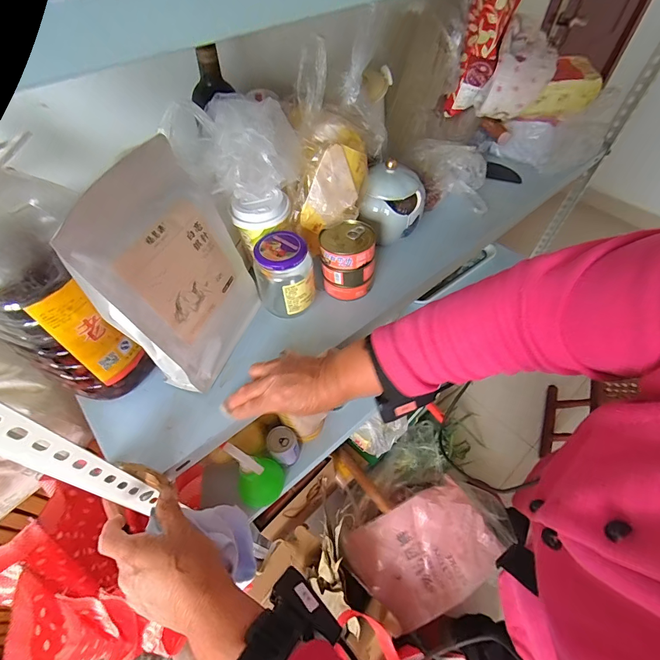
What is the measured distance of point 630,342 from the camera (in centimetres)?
23.8

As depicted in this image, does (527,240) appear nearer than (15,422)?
No

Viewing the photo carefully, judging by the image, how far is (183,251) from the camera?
0.413 metres

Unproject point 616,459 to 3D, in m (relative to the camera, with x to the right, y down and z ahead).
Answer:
(0.185, 0.084, 0.230)

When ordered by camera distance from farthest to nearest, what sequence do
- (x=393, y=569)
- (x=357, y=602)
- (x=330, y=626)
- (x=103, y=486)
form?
(x=393, y=569)
(x=357, y=602)
(x=103, y=486)
(x=330, y=626)

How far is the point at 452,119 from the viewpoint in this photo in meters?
0.791

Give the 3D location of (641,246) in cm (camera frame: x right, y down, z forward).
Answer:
(22.1, -5.9, 25.3)

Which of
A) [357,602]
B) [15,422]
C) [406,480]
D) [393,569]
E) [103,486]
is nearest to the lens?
[15,422]

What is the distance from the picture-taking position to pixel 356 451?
43.91 inches

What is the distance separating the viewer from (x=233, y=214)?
49.3 cm

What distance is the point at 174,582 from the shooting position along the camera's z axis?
0.307 m

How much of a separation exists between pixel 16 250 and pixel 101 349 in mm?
155

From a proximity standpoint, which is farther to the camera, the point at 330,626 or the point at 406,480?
the point at 406,480

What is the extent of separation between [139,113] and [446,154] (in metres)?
0.513

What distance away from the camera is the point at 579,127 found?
28.23 inches

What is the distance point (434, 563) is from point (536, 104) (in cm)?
111.9

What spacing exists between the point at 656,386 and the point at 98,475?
1.493 feet

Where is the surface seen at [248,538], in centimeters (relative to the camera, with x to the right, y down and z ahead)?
(-10.0, 25.6, 43.7)

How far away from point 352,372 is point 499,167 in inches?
26.89

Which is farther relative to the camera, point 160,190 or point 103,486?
point 160,190

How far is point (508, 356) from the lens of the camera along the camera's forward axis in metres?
0.338

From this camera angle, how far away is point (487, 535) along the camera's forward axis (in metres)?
1.018

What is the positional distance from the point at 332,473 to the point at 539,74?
3.480 ft
